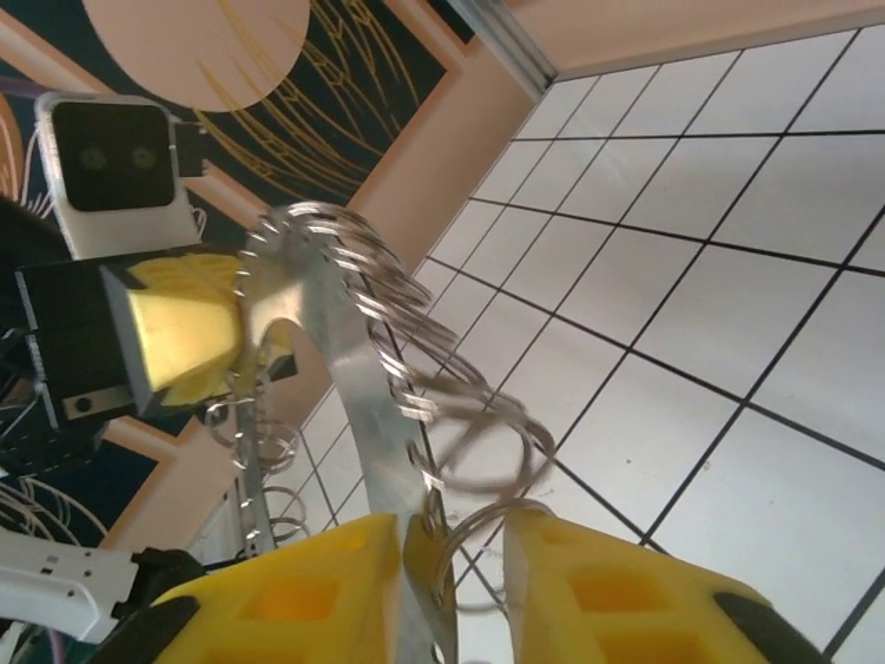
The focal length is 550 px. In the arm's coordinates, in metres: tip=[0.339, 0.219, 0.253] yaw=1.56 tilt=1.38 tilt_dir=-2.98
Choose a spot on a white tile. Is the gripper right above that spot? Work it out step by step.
White tile: at (739, 303)
Going straight down, the gripper lands: below the picture
Gap right in the picture ≈ 0.051 m
Gap up in the picture ≈ 0.239 m
Picture right, in the arm's axes = (cos(yaw), sin(yaw)) = (cos(1.56), sin(1.56)) = (0.011, 1.000)
Picture up, in the arm's axes = (-sin(yaw), cos(yaw)) = (-1.000, 0.011)
Move = gap right × picture right + gap up × picture up = 0.051 × (0.011, 1.000) + 0.239 × (-1.000, 0.011) = (-0.238, 0.054) m
New position = tip + move = (0.339, 0.219) + (-0.238, 0.054) = (0.101, 0.273) m
Length of the move = √((-0.238)² + 0.054²) = 0.244 m
Lined up (within 0.02 m)? 0.244 ≥ 0.02, so no
